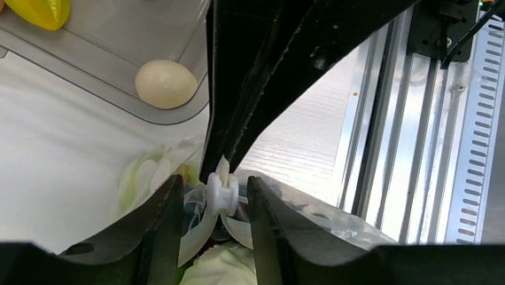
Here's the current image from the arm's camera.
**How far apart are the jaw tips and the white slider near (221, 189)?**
3 millimetres

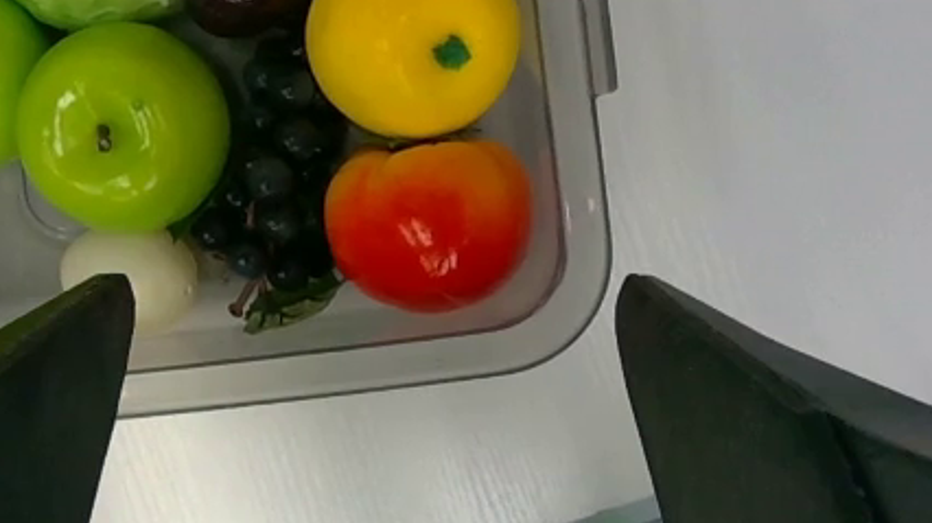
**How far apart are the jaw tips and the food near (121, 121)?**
185 millimetres

